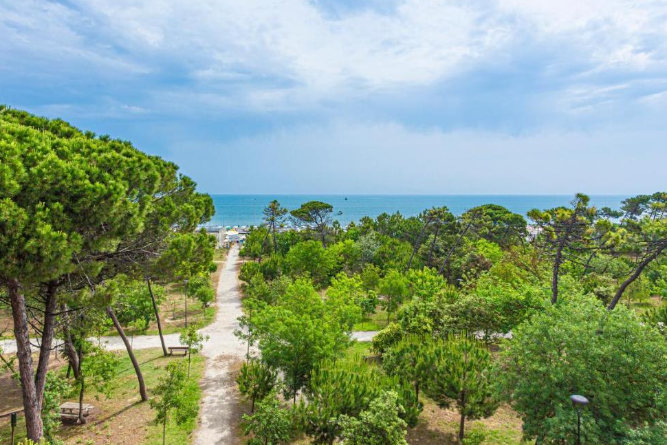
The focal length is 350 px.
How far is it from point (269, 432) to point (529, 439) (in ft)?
28.6

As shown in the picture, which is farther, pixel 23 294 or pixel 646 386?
pixel 646 386

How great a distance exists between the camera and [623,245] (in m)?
20.2

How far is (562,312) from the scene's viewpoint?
13985mm

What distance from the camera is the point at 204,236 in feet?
52.2

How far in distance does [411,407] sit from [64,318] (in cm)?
1306

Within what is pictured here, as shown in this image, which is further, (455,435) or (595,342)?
(455,435)

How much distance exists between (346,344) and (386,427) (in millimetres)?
6178

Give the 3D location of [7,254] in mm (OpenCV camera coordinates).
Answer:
(-7217, 726, 6930)

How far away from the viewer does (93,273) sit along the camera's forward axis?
371 inches

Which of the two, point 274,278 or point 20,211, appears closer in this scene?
point 20,211

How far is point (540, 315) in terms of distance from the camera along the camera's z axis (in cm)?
1363

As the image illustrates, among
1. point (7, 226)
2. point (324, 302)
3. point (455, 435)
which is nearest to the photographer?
point (7, 226)

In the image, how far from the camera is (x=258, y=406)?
1465 centimetres

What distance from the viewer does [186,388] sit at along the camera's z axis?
42.2 ft

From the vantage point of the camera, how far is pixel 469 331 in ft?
70.1

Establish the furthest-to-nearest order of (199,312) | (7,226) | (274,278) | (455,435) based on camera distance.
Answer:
(274,278) > (199,312) > (455,435) > (7,226)

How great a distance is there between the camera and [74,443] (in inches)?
477

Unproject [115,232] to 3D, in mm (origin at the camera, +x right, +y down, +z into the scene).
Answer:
(-6065, 291, 9017)

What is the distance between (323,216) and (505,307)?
36.9 meters

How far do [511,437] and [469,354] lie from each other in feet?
12.7

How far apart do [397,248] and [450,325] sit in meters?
21.1

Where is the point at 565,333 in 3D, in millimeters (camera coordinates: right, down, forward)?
(7239, 3473, 12299)
